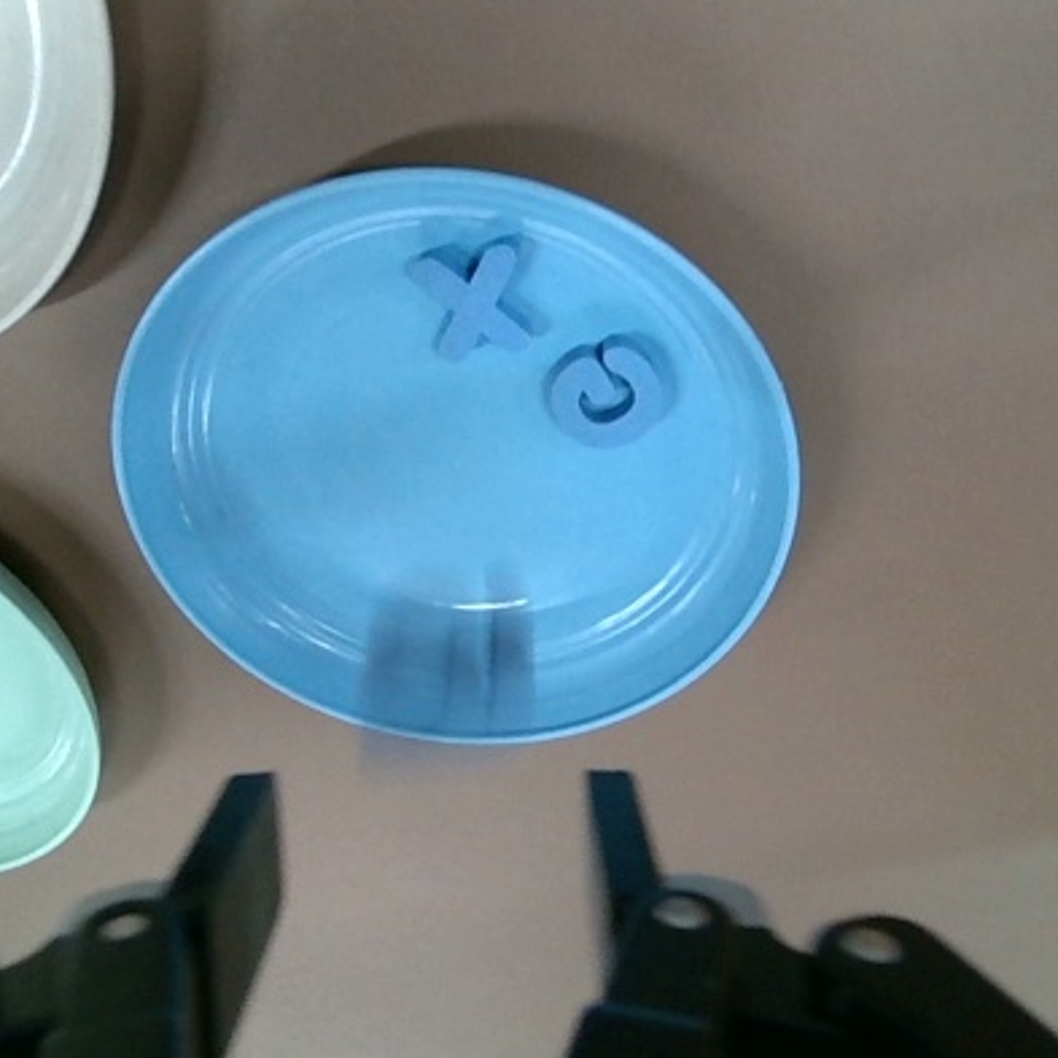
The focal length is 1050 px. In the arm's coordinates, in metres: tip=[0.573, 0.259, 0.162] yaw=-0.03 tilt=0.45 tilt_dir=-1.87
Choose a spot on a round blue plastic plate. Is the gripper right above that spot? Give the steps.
Round blue plastic plate: at (456, 456)
Spot straight below the gripper: (528, 360)
Gap right in the image ≈ -0.022 m
Gap up in the image ≈ -0.034 m
Image right, in the arm's axes = (cos(yaw), sin(yaw)) = (cos(-0.03), sin(-0.03)) = (1.000, -0.030)
Image up, in the arm's axes = (-sin(yaw), cos(yaw)) = (0.030, 1.000)
Move = gap right × image right + gap up × image up = -0.022 × (1.000, -0.030) + (-0.034) × (0.030, 1.000) = (-0.023, -0.033) m
Goal = tip + move = (0.573, 0.259) + (-0.023, -0.033) = (0.550, 0.226) m
Distance to move = √((-0.023)² + (-0.033)²) = 0.040 m
Lined up (within 0.02 m)? 0.040 ≥ 0.02, so no
